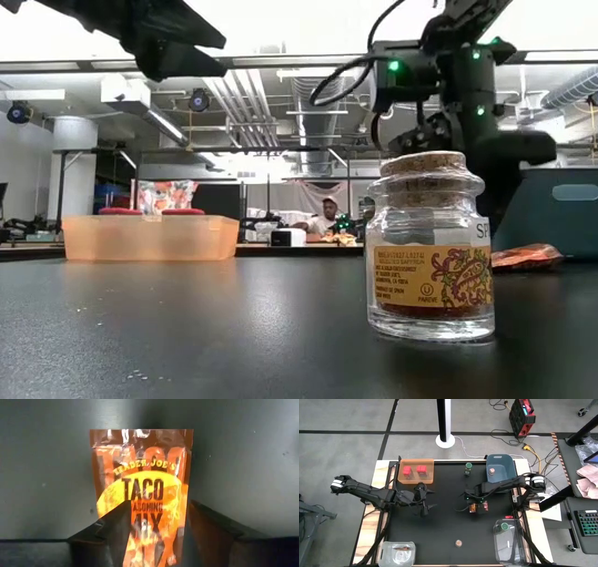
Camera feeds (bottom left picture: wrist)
Tell the distance of the fingers tips to the orange taco-seasoning packet @ column 142, row 488. (in centimetres)
Approximately 2.1 cm.
